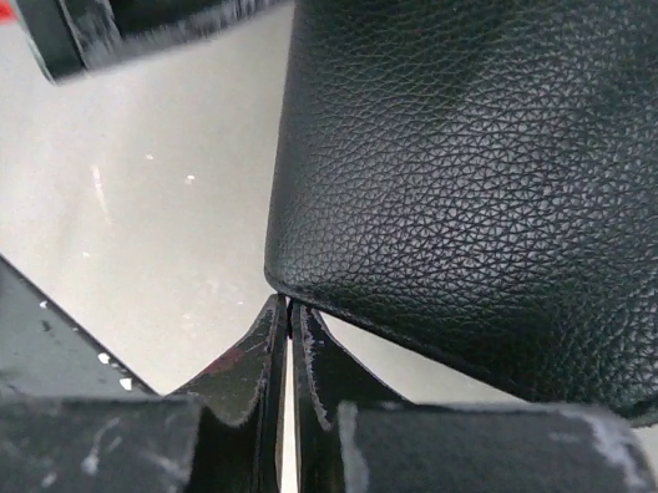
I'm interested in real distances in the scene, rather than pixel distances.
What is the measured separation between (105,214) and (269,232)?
104 millimetres

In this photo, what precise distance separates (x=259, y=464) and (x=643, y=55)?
11.6cm

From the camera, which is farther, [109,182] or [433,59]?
[109,182]

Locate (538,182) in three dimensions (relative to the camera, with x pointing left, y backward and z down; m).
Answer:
(-0.049, -0.117, -0.015)

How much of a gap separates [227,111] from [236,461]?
15.3 cm

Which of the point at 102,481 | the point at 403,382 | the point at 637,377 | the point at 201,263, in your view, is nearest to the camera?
the point at 102,481

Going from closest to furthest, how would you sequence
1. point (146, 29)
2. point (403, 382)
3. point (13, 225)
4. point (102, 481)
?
point (102, 481) → point (146, 29) → point (403, 382) → point (13, 225)

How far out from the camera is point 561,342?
0.115m

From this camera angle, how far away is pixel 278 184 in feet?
0.482

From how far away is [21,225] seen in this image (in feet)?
0.774

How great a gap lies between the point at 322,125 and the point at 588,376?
0.090m

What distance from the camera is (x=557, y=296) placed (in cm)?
11.6

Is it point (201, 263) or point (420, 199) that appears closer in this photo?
point (420, 199)

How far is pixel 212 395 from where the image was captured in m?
0.075

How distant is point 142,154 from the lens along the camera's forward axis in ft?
0.647

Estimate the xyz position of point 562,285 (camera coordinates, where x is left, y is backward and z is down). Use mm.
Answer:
(-54, -116, 9)

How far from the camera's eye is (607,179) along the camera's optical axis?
113 millimetres

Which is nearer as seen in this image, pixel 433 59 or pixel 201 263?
pixel 433 59

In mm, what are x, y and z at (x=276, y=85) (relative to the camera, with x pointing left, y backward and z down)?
(19, -169, -56)

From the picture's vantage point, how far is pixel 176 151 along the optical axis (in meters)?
0.191

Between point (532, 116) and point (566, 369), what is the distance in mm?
59

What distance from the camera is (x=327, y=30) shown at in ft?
0.437

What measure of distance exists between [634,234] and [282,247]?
3.46 inches
